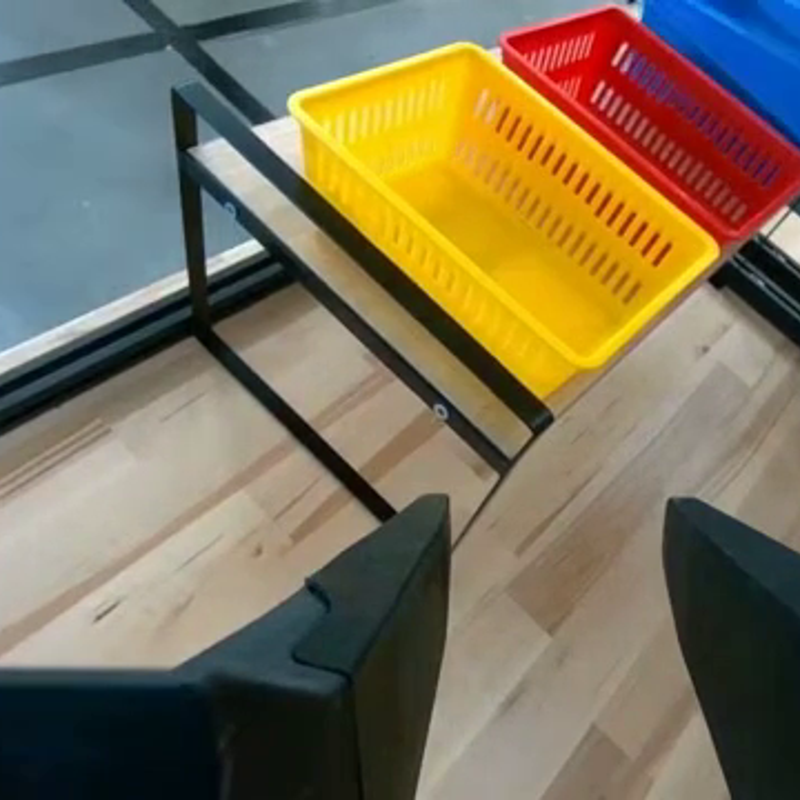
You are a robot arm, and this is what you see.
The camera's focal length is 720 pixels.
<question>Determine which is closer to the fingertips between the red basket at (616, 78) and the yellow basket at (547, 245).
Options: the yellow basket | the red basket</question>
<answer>the yellow basket</answer>
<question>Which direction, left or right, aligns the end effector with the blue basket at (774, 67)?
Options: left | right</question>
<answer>right</answer>
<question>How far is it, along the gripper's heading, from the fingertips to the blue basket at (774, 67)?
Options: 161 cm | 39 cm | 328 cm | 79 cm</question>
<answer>39 cm</answer>
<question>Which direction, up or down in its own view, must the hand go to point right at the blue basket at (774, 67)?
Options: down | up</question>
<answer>up</answer>
